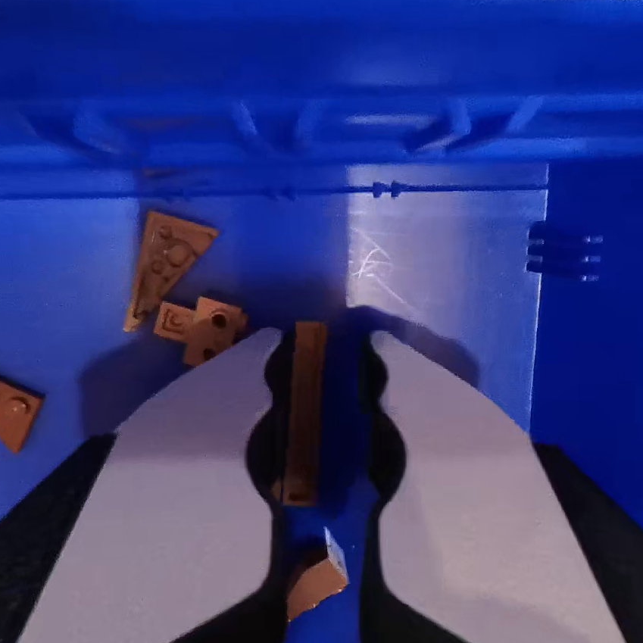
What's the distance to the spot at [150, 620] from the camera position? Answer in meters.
I'd estimate 0.065 m.
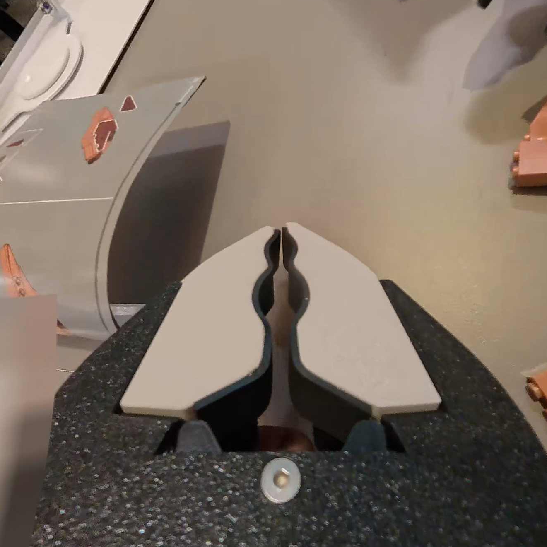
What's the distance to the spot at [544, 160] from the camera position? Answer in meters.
I'd estimate 0.116 m.
